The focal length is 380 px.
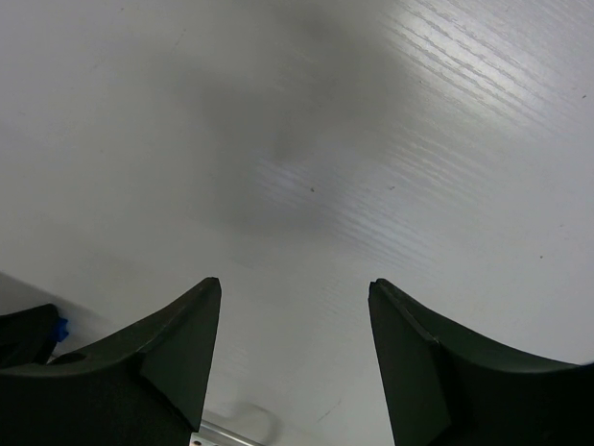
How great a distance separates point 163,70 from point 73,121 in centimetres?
6.1

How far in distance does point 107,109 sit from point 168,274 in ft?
0.344

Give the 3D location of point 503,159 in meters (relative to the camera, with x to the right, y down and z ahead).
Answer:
(0.098, -0.030, 0.178)

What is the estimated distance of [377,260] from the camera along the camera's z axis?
215 mm

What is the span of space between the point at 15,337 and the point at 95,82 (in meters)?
0.177

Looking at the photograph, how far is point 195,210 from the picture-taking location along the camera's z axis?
217mm

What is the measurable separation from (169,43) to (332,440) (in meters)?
0.307

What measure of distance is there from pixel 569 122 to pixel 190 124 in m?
0.178

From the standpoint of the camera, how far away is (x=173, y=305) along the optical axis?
0.113 m

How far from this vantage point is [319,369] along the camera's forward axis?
0.877ft

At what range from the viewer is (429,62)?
16.3cm

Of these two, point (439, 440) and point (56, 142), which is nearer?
point (439, 440)

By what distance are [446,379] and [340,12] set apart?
0.147 m

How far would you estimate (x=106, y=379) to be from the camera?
0.061 meters

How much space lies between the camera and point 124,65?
0.600 feet

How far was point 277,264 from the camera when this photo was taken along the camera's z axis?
8.95 inches

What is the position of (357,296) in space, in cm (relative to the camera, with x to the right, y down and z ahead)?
(3.7, 4.5, 23.0)

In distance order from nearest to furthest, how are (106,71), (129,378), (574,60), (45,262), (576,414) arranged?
(576,414) < (129,378) < (574,60) < (106,71) < (45,262)

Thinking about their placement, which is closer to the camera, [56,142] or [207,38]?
[207,38]

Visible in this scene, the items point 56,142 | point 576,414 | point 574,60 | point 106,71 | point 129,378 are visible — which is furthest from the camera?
point 56,142

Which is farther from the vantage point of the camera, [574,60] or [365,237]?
[365,237]

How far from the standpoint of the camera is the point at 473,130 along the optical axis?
17.4 cm

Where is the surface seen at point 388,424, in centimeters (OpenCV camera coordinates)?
(7.0, 15.5, 28.6)
